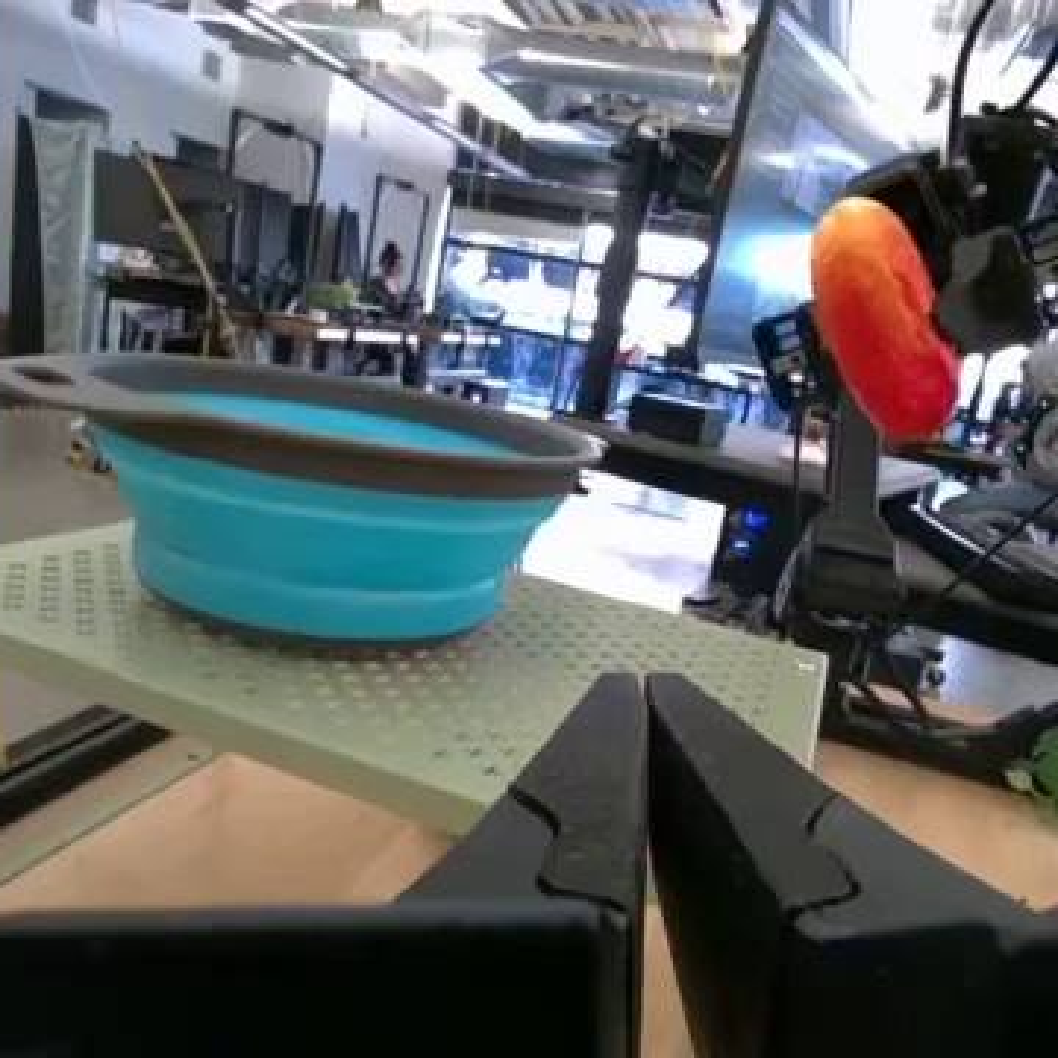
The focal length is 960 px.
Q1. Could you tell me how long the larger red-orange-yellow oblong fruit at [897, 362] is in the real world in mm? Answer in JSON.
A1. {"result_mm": 118}

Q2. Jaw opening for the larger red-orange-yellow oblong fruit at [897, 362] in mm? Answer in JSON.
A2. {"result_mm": 51}

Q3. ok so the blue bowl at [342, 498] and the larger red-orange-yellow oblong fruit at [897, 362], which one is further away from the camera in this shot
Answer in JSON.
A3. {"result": "larger red-orange-yellow oblong fruit"}

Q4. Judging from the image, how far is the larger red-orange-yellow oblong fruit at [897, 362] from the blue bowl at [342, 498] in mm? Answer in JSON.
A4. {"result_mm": 276}

